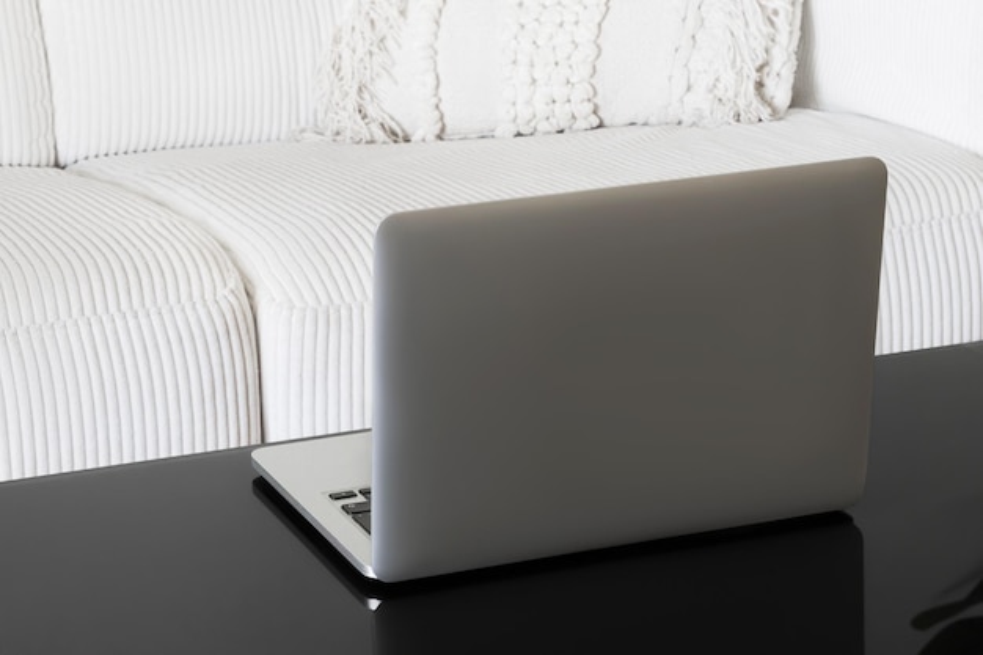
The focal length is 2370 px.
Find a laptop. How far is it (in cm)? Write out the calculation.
Location: (606, 371)
Edges: (272, 484), (880, 267)
Apparent span = sqrt((880 - 272)^2 + (484 - 267)^2) = 646 px
True span: about 37.5 cm
Distance = focal length * true span / apparent span = 2370 * 37.5 / 646 = 137.6 cm
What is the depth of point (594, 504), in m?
1.40
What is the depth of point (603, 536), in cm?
141.2
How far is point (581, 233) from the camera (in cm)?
134.0
